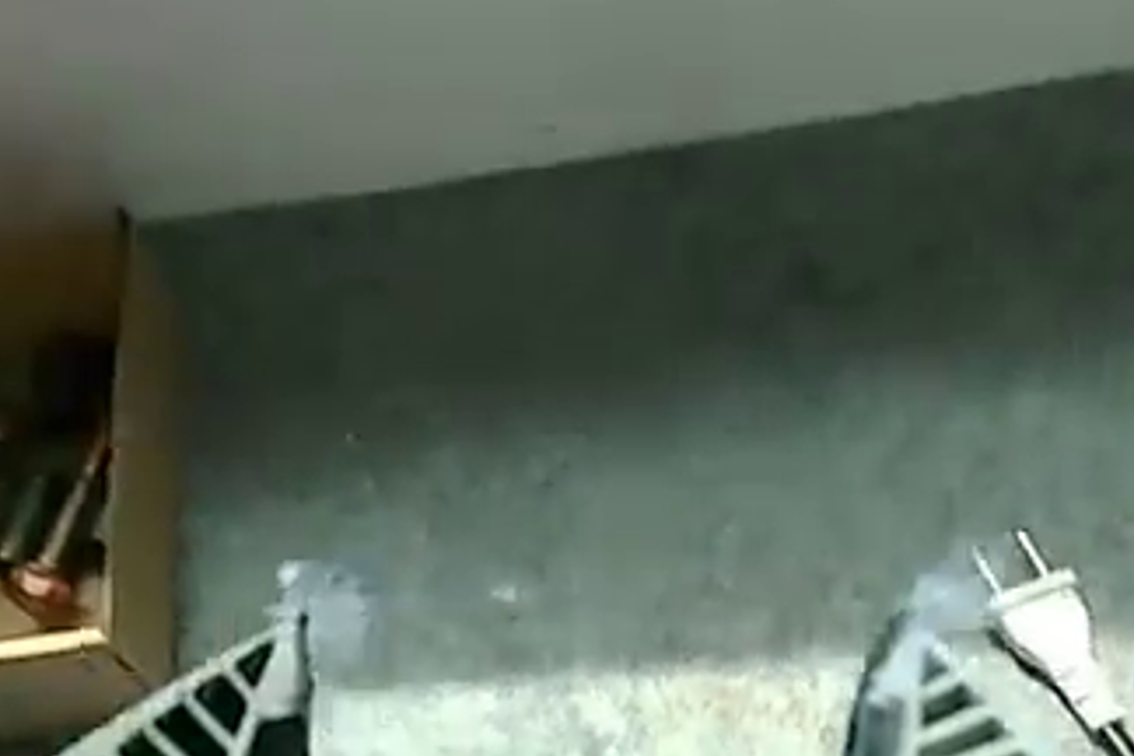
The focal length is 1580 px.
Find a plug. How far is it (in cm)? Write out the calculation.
Position in the image: (1037, 614)
Opposite edges: (1008, 550), (1092, 732)
Apparent size = √((1092 − 1008)² + (732 − 550)²) = 200 px
Actual size ≈ 5.2 cm
Distance = focal length × actual size / apparent size = 1580 × 5.2 / 200 = 41.1 cm
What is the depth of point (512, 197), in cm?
54.0
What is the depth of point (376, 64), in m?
0.48
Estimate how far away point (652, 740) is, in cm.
42.1
